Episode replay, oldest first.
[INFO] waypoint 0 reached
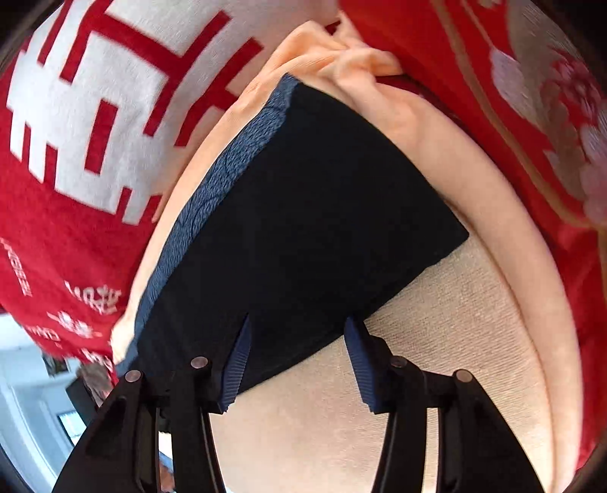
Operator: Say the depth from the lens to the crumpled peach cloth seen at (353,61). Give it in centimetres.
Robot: 10.2 cm
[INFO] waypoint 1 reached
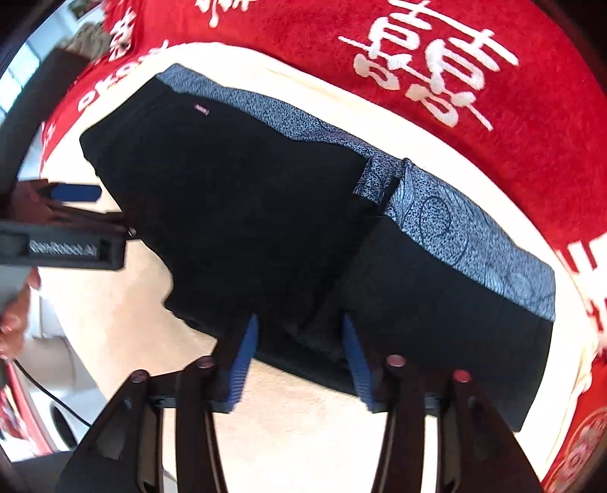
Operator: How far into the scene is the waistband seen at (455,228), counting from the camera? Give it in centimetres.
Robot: 15.3 cm
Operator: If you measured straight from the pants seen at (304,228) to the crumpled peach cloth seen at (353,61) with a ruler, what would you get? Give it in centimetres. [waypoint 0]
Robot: 11.1 cm
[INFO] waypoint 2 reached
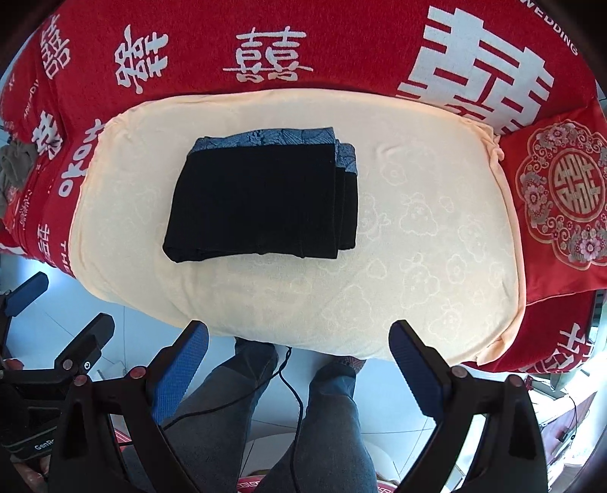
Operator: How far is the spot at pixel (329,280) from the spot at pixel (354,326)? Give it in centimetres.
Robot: 8.5 cm
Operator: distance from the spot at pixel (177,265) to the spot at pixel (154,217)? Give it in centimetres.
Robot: 11.1 cm
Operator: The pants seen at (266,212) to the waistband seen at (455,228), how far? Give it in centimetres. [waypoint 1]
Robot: 15.0 cm
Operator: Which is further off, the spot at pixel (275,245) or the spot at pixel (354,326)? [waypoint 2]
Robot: The spot at pixel (354,326)
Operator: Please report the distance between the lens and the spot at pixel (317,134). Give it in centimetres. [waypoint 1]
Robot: 20.9 cm
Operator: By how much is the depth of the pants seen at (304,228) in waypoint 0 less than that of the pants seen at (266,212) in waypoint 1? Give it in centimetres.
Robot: 4.2 cm
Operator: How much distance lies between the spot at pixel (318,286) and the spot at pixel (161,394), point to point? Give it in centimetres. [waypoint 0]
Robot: 9.8 cm
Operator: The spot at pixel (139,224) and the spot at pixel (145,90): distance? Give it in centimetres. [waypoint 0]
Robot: 18.3 cm
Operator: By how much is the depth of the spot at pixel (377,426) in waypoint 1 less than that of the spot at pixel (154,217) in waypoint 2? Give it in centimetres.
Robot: 25.4 cm
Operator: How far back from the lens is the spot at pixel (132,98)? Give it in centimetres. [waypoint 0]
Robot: 11.5 cm
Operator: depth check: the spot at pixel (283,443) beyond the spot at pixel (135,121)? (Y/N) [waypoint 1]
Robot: N
